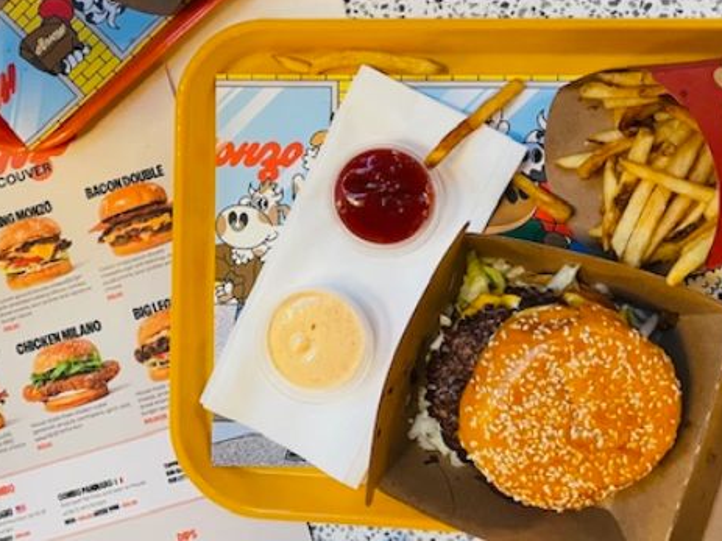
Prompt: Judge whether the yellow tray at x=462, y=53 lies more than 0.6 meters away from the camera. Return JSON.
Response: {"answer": true}

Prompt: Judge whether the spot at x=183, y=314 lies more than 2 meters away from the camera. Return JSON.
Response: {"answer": false}

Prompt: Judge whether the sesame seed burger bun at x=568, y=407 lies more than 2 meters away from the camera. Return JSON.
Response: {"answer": false}

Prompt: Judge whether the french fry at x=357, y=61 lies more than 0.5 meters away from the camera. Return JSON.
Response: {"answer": true}

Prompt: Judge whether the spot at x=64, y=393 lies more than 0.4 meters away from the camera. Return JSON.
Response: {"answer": true}

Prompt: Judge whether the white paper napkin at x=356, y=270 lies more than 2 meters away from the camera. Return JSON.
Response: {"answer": false}

